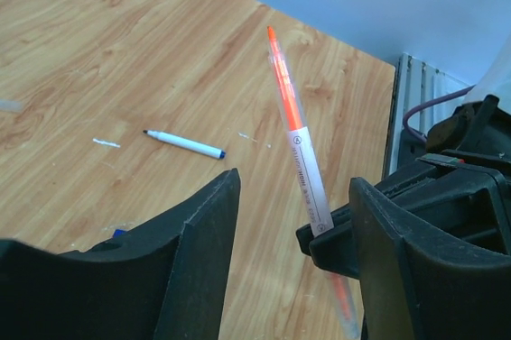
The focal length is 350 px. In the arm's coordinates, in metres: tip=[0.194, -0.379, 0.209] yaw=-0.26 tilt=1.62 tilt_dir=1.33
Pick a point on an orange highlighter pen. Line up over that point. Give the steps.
Orange highlighter pen: pixel (310, 180)
Spot straight below the gripper: (217, 313)
Gap right in the image ≈ 0.008 m
Gap up in the image ≈ 0.002 m
Image right, in the arm's axes = (cos(yaw), sin(yaw)) = (cos(-0.26), sin(-0.26)) = (0.966, -0.257)
Image up, in the arm's axes = (-sin(yaw), cos(yaw)) = (0.257, 0.966)
Move = gap right × image right + gap up × image up = 0.008 × (0.966, -0.257) + 0.002 × (0.257, 0.966) = (0.008, 0.000) m
Target = tip + move = (0.194, -0.379) + (0.008, 0.000) = (0.202, -0.379) m
Distance to move = √(0.008² + 0.000²) = 0.008 m
Already lined up (within 0.02 m)? 0.008 < 0.02, so yes
